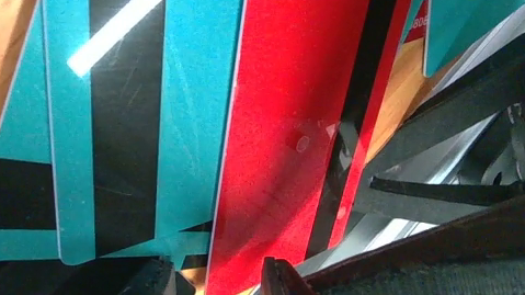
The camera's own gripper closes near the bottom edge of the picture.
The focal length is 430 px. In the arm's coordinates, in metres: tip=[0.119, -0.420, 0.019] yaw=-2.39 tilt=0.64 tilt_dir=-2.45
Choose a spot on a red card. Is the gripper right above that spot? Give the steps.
Red card: at (326, 7)
Spot straight below the gripper: (204, 267)
Error right in the image ~ 0.029 m
Error up in the image ~ 0.056 m
Image right, in the arm's axes = (cos(yaw), sin(yaw)) = (cos(-2.39), sin(-2.39)) = (-0.731, -0.683)
Image up, in the arm's axes = (-sin(yaw), cos(yaw)) = (0.683, -0.731)
Move = error right * image right + error up * image up = 0.029 * (-0.731, -0.683) + 0.056 * (0.683, -0.731) = (0.017, -0.061) m
Goal = tip + move = (0.119, -0.420) + (0.017, -0.061) = (0.136, -0.481) m
Distance to move = sqrt(0.017**2 + (-0.061)**2) = 0.063 m
Lined up (within 0.02 m)? 0.063 >= 0.02, so no
